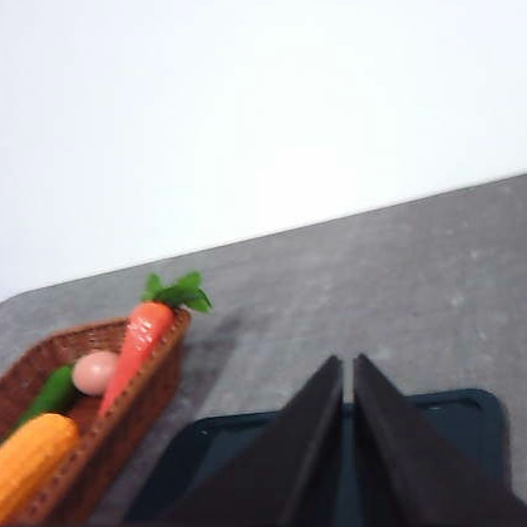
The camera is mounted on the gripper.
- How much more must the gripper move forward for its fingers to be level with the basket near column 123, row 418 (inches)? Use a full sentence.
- Measured along the approach axis, the fingertips are short of the basket near column 123, row 418 by 10.5 inches.
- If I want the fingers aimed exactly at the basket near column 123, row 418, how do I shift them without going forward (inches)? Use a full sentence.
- The lateral and vertical move bringing the gripper in line with the basket near column 123, row 418 is 7.0 inches left and 9.0 inches down.
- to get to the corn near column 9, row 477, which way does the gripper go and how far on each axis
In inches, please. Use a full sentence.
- The TCP reaches the corn near column 9, row 477 after a tool-frame translation of 9.9 inches left, 9.9 inches down and 8.9 inches forward.
